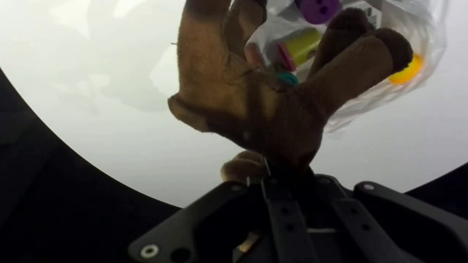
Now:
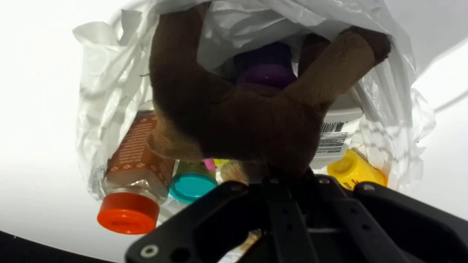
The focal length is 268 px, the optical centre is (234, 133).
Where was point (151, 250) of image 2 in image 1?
on the gripper
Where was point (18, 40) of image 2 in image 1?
[176, 9]
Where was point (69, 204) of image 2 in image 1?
[192, 149]
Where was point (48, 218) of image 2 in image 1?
[176, 171]
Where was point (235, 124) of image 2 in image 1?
moved
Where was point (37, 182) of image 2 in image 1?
[173, 130]
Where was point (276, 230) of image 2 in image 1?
on the gripper
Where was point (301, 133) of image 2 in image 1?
moved
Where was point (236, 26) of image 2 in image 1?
out of view
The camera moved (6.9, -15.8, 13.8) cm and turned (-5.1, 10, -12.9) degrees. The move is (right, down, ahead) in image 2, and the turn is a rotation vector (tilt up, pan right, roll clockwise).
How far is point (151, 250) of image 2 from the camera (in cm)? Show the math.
Same point in image 1: it moves with the camera, so can't triangulate
Depth by eye ~ 8.4 cm
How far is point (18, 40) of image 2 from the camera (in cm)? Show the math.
Same point in image 1: (176, 9)
Lens distortion: small
Without the rotation = (176, 9) rotated by (5.1, -10, 12.9) degrees = (156, -45)
Shift in x = 156 - 18 = 138 px
Pixels from centre = 156 - 234 = -78 px
Depth = (focal length * move right - pixels from centre * move ahead) / shift = (268 * 6.9 - (-78) * 13.8) / 138 = (1849.2 - (-1076.4)) / 138 = 2925.6 / 138 = 21.2 cm
